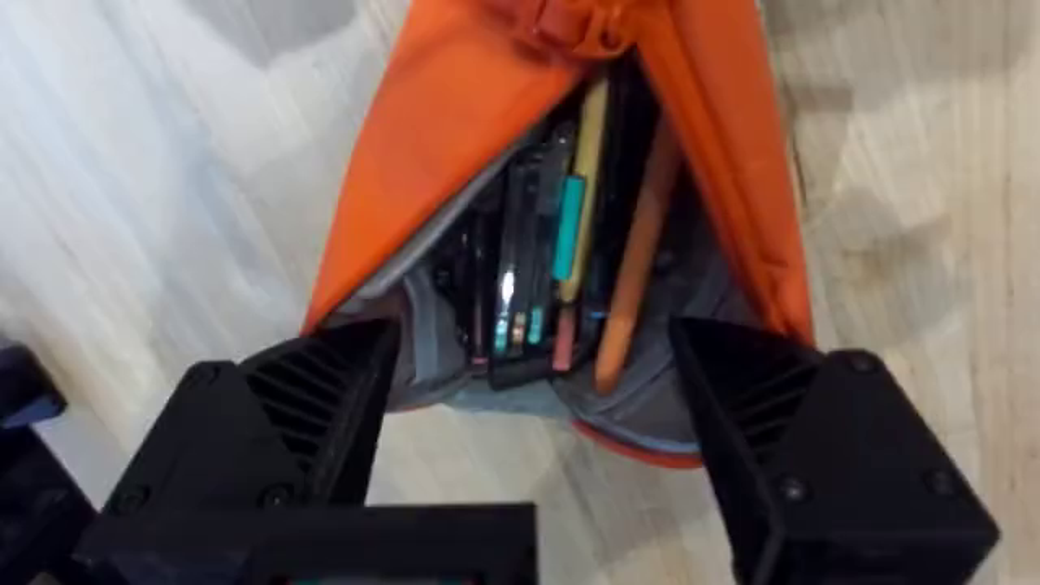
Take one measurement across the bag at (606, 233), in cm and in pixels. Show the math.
True span: about 13.2 cm
Edges: (330, 233), (798, 233)
Apparent span = 798 - 330 = 468 px
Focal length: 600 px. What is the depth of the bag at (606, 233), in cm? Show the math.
Distance from the camera = focal length * true span / apparent span = 600 * 13.2 / 468 = 16.9 cm
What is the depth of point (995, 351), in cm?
23.7
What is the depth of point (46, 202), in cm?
29.4
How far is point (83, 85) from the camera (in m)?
0.264
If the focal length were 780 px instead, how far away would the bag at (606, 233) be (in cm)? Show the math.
Distance from the camera = focal length * true span / apparent span = 780 * 13.2 / 468 = 22.0 cm
